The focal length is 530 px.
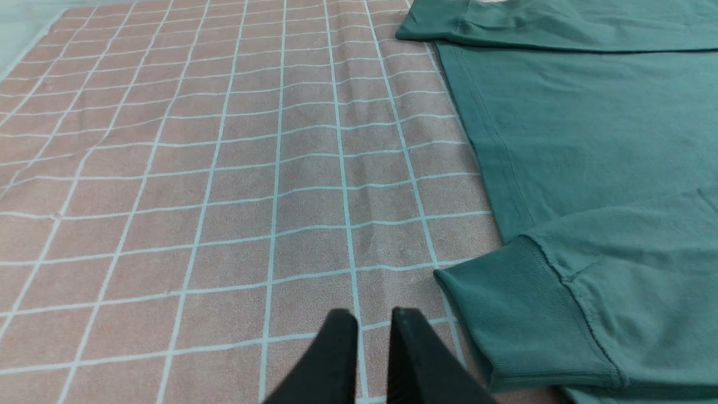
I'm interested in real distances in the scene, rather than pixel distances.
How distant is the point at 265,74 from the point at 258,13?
15.9 centimetres

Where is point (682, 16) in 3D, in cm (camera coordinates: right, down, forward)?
(31.6, -18.1, 52.5)

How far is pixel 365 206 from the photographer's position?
0.341m

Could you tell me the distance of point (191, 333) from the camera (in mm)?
275

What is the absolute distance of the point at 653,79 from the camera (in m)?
0.436

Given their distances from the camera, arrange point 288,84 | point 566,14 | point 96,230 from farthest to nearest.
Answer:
1. point 566,14
2. point 288,84
3. point 96,230

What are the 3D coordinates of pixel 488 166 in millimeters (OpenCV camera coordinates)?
(89, -24, 365)

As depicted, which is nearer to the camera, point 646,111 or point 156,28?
point 646,111

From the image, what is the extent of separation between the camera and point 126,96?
480mm

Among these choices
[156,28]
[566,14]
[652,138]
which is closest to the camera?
[652,138]

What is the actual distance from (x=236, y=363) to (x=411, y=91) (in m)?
0.279

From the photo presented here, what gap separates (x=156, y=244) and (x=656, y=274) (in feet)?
0.937

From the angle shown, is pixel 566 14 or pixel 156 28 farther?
pixel 156 28

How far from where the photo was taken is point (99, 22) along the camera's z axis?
62.3 cm

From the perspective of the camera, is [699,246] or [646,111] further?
[646,111]

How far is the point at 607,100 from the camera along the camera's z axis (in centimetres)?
41.7

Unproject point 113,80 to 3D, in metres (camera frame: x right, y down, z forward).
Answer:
(-0.230, -0.114, 0.507)

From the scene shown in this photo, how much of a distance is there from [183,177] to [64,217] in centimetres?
7.9

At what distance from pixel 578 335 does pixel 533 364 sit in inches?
1.18

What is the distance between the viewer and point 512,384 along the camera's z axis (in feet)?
0.771

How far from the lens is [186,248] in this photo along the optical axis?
0.325 metres

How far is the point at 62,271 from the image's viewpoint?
0.317 m

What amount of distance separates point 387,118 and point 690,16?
33.8 cm
